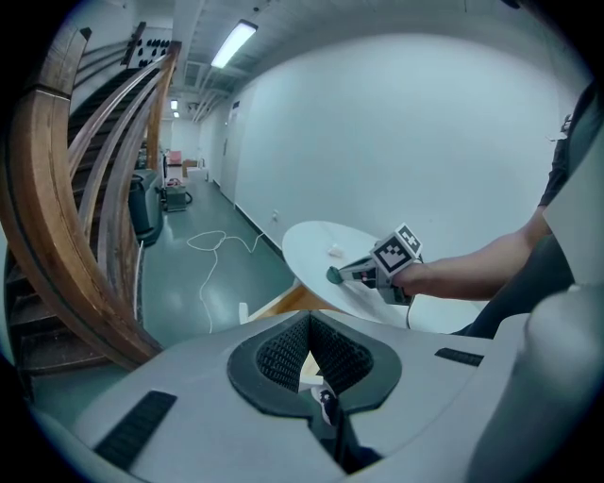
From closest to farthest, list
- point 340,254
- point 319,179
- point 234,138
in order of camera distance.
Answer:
point 340,254 → point 319,179 → point 234,138

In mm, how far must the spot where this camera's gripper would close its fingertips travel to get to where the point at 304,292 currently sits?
499

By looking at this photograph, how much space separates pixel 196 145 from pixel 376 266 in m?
6.763

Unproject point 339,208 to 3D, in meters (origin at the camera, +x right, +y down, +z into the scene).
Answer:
(0.227, -0.230, 0.969)

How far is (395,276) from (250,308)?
101.5 centimetres

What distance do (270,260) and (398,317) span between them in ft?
4.303

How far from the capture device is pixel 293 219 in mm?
1318

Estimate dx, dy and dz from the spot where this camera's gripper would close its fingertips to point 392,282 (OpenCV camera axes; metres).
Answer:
(0.164, 0.031, 0.147)

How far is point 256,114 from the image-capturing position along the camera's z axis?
147.0cm

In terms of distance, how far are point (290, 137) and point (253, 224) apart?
3.939 feet

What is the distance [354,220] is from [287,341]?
3.009 feet

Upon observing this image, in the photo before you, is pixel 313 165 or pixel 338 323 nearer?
pixel 338 323

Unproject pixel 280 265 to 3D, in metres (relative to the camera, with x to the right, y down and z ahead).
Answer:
(-0.269, 0.256, 1.451)

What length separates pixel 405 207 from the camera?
677mm

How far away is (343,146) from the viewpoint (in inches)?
33.33

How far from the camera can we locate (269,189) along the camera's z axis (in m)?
1.500

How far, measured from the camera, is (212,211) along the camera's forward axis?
79.46 inches

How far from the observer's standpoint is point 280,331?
0.072 m

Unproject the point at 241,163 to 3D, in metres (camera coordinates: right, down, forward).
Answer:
(-1.007, -1.189, 1.922)

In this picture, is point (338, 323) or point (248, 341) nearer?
point (248, 341)

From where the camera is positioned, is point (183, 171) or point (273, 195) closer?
point (273, 195)

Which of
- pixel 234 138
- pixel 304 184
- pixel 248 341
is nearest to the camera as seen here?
pixel 248 341

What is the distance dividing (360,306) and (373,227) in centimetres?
62.5

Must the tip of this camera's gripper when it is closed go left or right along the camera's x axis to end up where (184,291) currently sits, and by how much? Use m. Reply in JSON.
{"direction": "left", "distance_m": 0.946}

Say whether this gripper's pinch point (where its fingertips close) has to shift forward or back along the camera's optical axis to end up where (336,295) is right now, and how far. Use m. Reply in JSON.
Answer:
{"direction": "forward", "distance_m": 0.226}

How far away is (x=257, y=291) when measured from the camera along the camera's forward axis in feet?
3.619

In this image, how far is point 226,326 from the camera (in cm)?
78.2
